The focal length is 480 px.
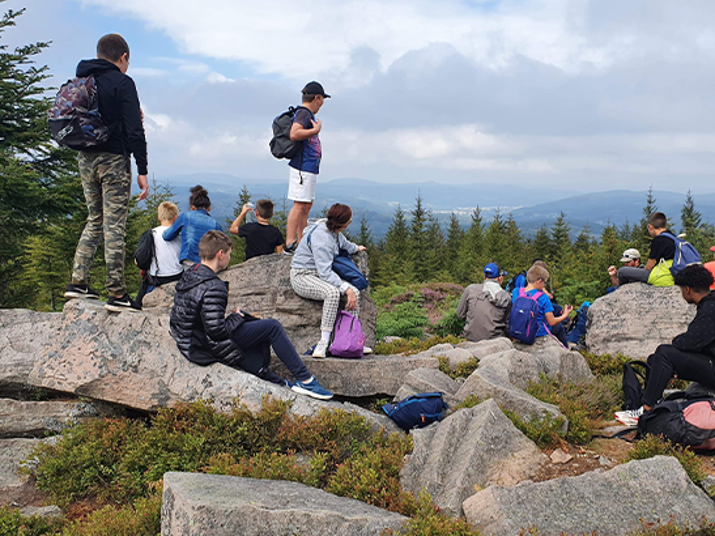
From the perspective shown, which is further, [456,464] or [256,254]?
[256,254]

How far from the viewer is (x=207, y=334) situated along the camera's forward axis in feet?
20.9

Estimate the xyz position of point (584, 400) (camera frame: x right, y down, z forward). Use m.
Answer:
(3.40, 1.99, 7.16)

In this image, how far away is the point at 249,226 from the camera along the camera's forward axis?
10.4 metres

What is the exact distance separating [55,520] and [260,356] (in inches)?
116

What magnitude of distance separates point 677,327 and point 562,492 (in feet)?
27.6

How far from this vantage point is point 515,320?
1036cm

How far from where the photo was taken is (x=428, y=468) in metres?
5.34

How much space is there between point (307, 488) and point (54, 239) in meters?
15.7

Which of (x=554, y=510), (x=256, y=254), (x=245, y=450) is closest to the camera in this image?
(x=554, y=510)

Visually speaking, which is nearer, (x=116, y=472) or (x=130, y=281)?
(x=116, y=472)

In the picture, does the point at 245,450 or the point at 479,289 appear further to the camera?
the point at 479,289

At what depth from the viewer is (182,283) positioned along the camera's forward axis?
642 centimetres

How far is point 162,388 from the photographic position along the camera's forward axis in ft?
21.9

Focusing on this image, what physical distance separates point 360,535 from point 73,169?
22.8 m

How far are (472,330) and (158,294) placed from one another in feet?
21.9

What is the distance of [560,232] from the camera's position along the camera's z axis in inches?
2013

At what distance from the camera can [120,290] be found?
7.11 metres

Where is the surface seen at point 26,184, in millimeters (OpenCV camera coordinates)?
(-11640, -2923, 17374)

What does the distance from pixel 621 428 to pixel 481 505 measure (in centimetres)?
335

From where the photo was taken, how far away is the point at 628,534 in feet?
13.4

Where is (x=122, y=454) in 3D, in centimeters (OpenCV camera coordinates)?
(-305, 242, 636)

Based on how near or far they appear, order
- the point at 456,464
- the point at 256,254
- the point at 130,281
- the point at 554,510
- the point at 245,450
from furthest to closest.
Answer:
the point at 130,281 → the point at 256,254 → the point at 245,450 → the point at 456,464 → the point at 554,510
